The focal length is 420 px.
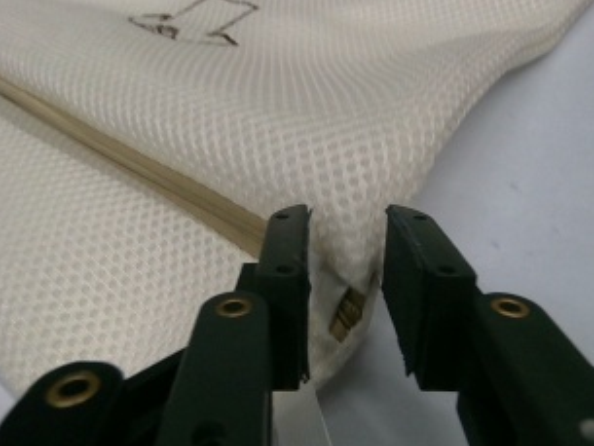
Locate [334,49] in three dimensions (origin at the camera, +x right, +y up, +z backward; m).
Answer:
(0.017, 0.078, -0.189)

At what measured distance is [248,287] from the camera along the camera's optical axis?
0.086 metres

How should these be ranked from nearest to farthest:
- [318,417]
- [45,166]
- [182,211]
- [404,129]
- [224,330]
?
1. [224,330]
2. [318,417]
3. [404,129]
4. [182,211]
5. [45,166]

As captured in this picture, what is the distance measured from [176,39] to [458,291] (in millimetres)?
181

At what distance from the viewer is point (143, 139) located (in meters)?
0.152

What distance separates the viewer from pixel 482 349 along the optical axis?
0.063m

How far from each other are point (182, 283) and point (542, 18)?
0.644 ft

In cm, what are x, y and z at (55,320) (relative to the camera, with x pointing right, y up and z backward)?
(-6.9, -2.8, -12.3)

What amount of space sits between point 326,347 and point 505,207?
84 millimetres

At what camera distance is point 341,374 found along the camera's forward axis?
10.6 centimetres

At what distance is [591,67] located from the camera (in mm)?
181

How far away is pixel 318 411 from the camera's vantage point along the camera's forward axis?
0.100 metres

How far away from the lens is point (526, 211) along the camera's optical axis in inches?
5.58

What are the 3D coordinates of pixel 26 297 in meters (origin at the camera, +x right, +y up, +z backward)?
(-0.083, -0.023, -0.132)

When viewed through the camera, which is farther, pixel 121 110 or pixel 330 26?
pixel 330 26

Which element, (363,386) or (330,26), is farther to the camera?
(330,26)

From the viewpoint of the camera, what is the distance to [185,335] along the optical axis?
115 millimetres

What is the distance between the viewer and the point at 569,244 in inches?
5.28

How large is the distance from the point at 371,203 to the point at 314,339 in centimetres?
3.7

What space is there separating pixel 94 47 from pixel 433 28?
0.152 m

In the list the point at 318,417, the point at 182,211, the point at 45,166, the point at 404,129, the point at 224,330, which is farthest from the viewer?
the point at 45,166

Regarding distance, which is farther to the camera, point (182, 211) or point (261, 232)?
point (182, 211)

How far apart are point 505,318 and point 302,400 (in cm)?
5.4
